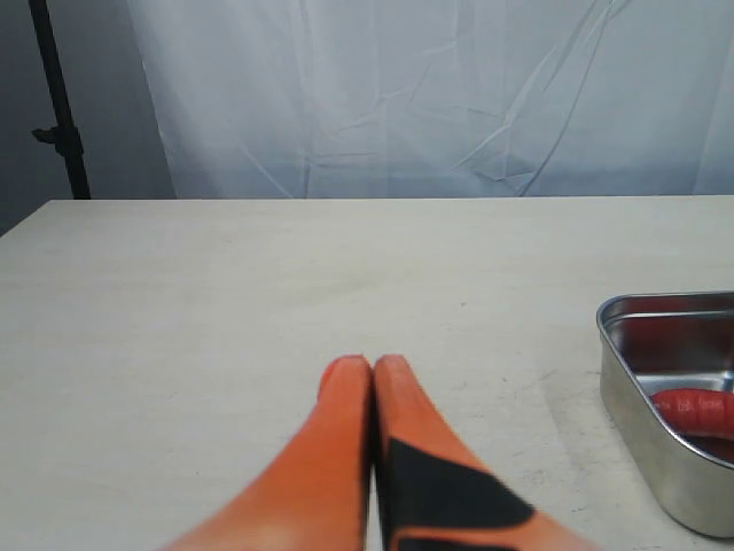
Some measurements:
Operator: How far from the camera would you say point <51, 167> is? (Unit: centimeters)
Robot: Approx. 86.3cm
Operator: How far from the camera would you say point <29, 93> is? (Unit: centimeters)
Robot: Approx. 81.3cm
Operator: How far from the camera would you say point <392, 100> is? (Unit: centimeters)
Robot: Approx. 71.1cm
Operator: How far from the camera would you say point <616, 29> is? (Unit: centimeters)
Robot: Approx. 65.6cm
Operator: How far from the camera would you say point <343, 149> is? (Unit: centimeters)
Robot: Approx. 74.7cm
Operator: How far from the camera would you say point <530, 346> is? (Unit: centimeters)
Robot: Approx. 44.1cm
